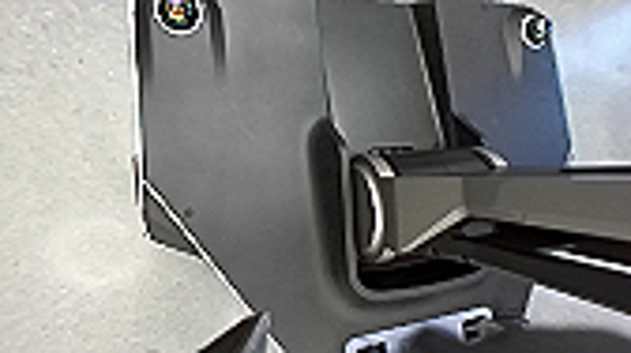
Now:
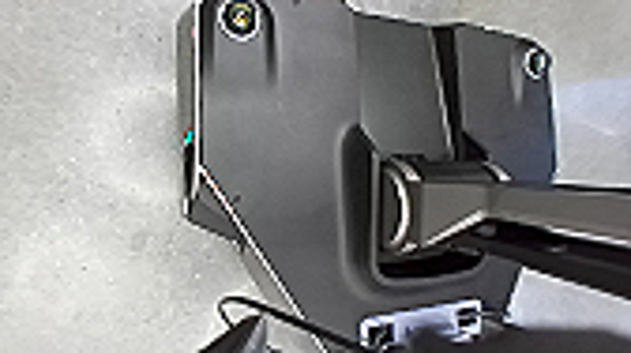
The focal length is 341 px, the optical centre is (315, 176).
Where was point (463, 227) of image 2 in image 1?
[443, 227]
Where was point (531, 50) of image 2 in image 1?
[528, 17]
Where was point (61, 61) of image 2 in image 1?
[23, 82]
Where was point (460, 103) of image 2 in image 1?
[447, 84]
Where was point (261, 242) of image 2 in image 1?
[219, 260]
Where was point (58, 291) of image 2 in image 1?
[38, 322]
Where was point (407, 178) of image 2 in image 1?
[379, 174]
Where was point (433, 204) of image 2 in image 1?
[407, 203]
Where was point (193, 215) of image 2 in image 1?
[154, 234]
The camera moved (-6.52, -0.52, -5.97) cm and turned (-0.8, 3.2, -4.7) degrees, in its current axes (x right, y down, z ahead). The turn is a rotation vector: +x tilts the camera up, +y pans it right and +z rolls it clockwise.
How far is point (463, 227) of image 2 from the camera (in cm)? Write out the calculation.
In image 1: (443, 227)
Lens distortion: small
With the camera's turn undone = (443, 227) rotated by (0.8, -3.2, 4.7) degrees = (417, 231)
Parallax in x = 417 − 463 = -46 px
Pixels from centre = 417 − 315 = 102 px
Depth = (focal length × move right − pixels from centre × move ahead) / parallax = (341 × (-6.52) − 102 × (-5.97)) / (-46) = (-2223.32 − (-608.94)) / (-46) = -1614.38 / (-46) = 35.1 cm
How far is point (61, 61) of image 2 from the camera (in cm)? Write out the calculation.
In image 1: (23, 82)
Lens distortion: small
With the camera's turn undone = (23, 82) rotated by (0.8, -3.2, 4.7) degrees = (-4, 46)
Parallax in x = -4 − 61 = -65 px
Pixels from centre = -4 − 315 = -319 px
Depth = (focal length × move right − pixels from centre × move ahead) / parallax = (341 × (-6.52) − (-319) × (-5.97)) / (-65) = (-2223.32 − 1904.43) / (-65) = -4127.75 / (-65) = 63.5 cm
